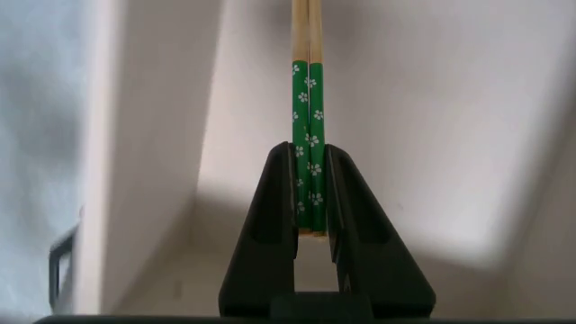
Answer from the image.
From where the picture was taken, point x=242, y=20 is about 11 inches away.
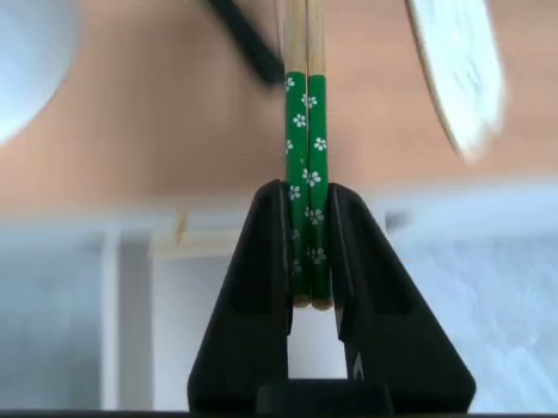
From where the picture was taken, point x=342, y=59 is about 10 inches away.
